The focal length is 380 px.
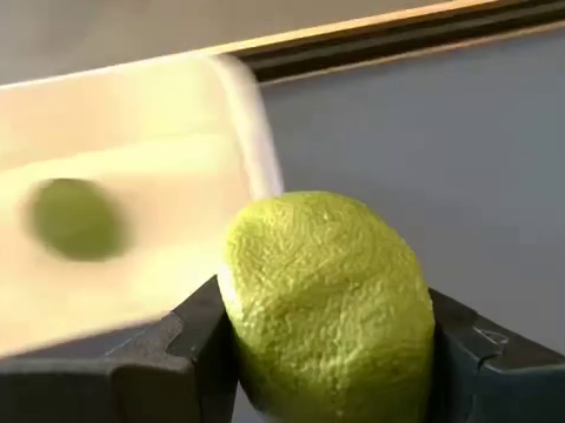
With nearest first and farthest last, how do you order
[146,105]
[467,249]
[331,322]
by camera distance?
[331,322] < [146,105] < [467,249]

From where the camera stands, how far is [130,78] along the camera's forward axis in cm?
22.8

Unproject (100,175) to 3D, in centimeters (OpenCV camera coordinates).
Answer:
(-13.5, -2.7, 28.0)

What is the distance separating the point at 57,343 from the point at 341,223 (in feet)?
0.829

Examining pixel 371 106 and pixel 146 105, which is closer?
pixel 146 105

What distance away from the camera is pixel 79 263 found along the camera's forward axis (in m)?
0.259

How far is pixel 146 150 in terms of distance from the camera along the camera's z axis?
0.946 feet

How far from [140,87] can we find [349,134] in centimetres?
16.3

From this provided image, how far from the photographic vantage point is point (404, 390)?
67mm

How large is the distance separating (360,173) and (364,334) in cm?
24.9

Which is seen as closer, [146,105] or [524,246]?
[146,105]

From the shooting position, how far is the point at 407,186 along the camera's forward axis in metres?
0.304

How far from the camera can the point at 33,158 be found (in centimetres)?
27.5

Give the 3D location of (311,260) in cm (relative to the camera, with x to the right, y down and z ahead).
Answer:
(0.5, 0.9, 7.3)

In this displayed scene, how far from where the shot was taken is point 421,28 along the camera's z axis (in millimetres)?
337

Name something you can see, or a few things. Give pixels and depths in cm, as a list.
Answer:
- white basket (193, 129): 27.8 cm
- green lime (323, 300): 6.9 cm

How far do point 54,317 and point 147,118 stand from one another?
0.149m

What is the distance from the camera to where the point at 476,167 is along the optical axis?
0.313 m
